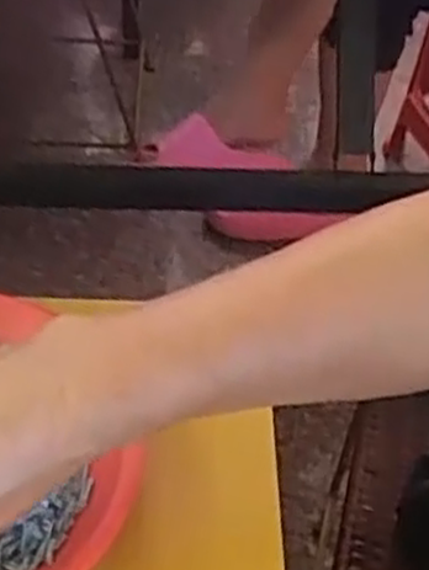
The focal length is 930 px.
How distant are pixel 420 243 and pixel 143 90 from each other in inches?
59.98

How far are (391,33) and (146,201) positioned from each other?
665 mm

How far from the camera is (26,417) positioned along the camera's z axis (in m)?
0.31

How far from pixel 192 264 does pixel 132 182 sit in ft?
2.10

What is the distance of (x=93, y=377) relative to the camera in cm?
31.3

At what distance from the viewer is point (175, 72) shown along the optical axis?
1.77m

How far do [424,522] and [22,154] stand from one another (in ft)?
3.55

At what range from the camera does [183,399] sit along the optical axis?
321 millimetres

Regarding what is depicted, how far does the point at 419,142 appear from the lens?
58.91 inches

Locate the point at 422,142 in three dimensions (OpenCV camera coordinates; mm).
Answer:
(336, -231, 1494)

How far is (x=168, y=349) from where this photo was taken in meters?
0.32

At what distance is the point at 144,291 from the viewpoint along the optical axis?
4.378 feet

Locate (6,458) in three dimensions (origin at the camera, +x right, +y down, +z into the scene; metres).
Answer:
(-0.068, 0.057, 0.309)

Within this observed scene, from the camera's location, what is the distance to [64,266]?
4.370 ft

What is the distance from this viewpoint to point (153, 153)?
1.13m

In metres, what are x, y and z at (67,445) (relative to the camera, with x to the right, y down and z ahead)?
(-0.049, 0.053, 0.311)
